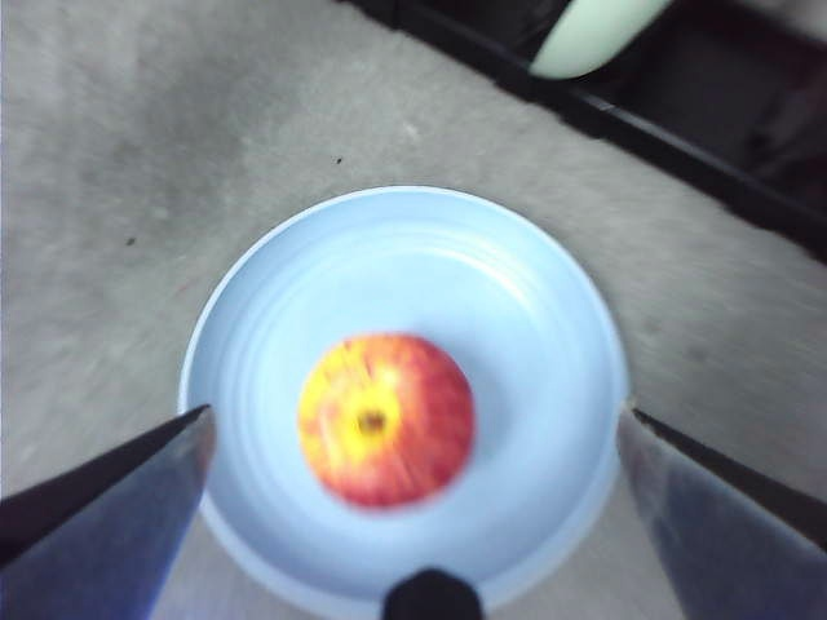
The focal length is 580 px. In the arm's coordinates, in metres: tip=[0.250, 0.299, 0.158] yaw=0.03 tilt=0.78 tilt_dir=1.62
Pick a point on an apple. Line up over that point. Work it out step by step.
Apple: pixel (385, 419)
Spot straight below the gripper: (426, 472)
Error right in the image ≈ -0.014 m
Error up in the image ≈ 0.018 m
Image right, in the arm's axes = (cos(yaw), sin(yaw)) = (cos(0.03), sin(0.03)) = (1.000, 0.030)
Image up, in the arm's axes = (-sin(yaw), cos(yaw)) = (-0.030, 1.000)
Move = error right × image right + error up × image up = -0.014 × (1.000, 0.030) + 0.018 × (-0.030, 1.000) = (-0.015, 0.018) m
Goal = tip + move = (0.250, 0.299) + (-0.015, 0.018) = (0.235, 0.317) m
Distance to move = √((-0.015)² + 0.018²) = 0.023 m
Lined up to begin with (within 0.02 m)? 0.023 ≥ 0.02, so no
